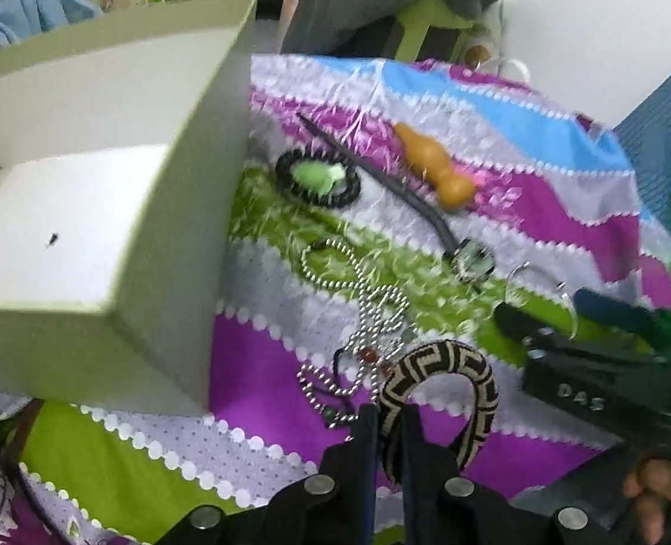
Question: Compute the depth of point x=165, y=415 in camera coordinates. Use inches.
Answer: 5.6 inches

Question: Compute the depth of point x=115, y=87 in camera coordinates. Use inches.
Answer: 7.0 inches

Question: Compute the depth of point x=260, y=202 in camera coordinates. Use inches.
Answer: 7.9 inches

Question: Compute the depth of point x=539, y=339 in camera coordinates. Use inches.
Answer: 6.2 inches

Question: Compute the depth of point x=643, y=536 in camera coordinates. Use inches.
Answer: 4.0 inches

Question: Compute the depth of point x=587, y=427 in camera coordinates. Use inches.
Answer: 7.0 inches

